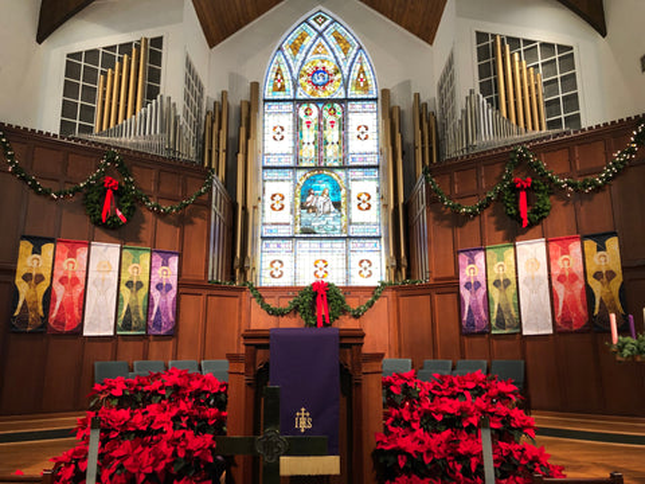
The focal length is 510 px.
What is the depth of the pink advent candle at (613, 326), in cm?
377.8
